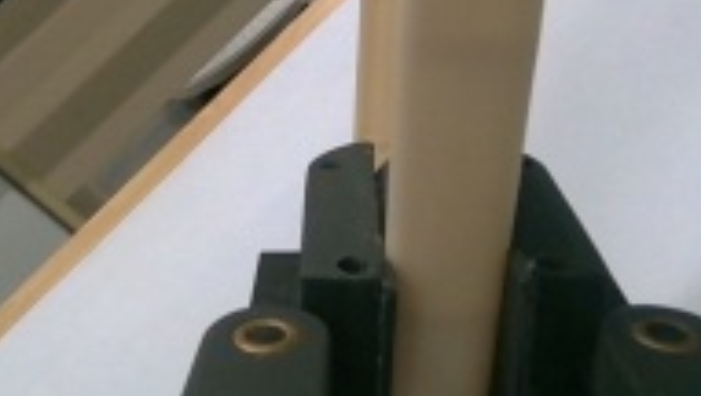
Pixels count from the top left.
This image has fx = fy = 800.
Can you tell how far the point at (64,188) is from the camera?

146.5 cm

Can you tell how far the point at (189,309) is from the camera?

32.8 cm

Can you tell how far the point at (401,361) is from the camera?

8.6 cm

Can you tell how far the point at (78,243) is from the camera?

51.0 cm

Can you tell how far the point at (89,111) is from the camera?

143.9 cm

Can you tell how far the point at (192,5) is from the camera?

145.8 cm

